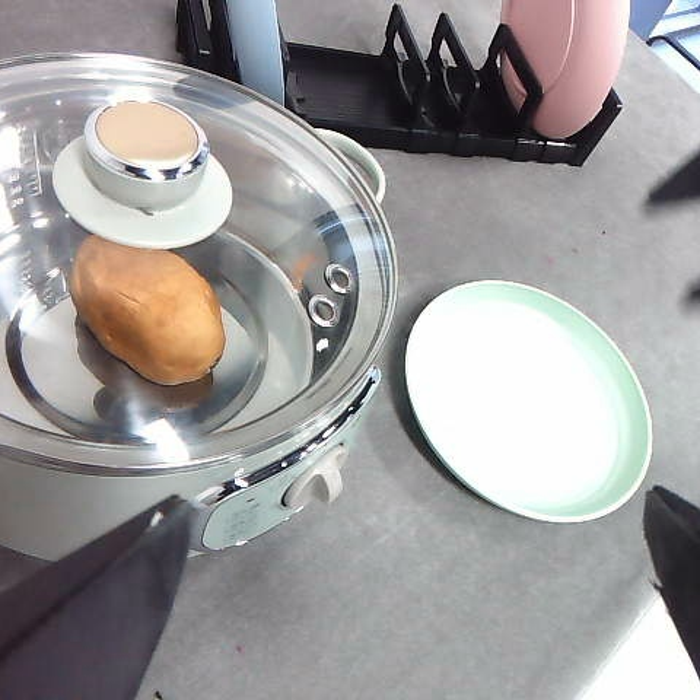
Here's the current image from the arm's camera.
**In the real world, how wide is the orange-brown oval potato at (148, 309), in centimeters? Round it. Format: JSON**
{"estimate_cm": 9}

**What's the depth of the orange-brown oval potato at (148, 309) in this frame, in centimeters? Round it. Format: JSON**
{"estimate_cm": 33}

